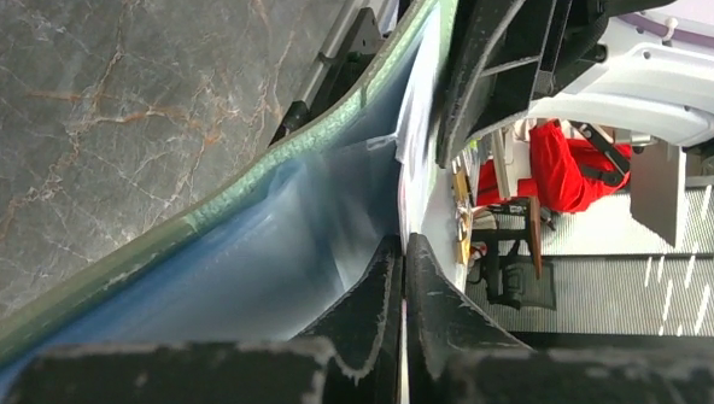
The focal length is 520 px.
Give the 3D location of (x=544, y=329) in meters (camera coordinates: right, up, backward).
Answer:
(1.528, -1.040, -4.143)

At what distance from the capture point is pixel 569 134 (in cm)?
147.8

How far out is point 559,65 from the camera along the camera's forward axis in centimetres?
31.9

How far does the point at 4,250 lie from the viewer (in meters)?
0.187

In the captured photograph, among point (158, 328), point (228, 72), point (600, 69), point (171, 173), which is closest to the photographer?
point (158, 328)

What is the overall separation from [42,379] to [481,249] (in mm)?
4030

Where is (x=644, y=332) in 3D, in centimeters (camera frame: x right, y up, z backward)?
(227.5, -103.4, -393.8)

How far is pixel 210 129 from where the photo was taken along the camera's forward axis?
0.288 meters

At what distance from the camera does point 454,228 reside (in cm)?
83.4

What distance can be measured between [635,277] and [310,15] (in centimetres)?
446.6

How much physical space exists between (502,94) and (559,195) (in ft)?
4.298

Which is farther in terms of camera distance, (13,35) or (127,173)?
(127,173)

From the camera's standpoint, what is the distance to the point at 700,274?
3974mm

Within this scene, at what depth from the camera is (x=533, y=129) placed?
4.819ft

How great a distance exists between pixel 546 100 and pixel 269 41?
0.210 metres

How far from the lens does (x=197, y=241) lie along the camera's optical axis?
0.113m

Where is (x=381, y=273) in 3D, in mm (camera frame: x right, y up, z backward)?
(5, -15, -111)

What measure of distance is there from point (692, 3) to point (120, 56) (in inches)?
26.45

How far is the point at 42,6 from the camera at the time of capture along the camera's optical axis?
0.200 metres

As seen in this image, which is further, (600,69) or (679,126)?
(679,126)

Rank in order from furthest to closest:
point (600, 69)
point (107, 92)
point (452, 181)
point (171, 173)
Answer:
point (452, 181)
point (600, 69)
point (171, 173)
point (107, 92)

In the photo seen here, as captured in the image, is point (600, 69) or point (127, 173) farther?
point (600, 69)

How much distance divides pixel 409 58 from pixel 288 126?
24.0cm
